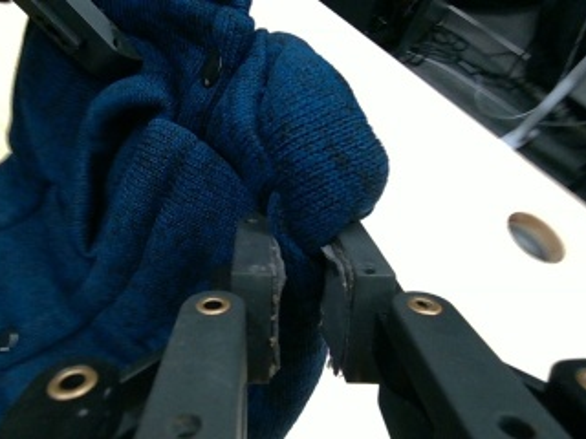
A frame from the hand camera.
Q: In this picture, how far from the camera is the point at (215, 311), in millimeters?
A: approx. 68 mm
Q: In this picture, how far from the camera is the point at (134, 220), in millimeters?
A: approx. 129 mm
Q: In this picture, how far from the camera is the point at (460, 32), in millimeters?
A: approx. 2016 mm
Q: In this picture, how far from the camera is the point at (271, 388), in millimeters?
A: approx. 106 mm
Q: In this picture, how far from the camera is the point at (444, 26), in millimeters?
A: approx. 2047 mm
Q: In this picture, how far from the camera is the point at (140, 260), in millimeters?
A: approx. 146 mm
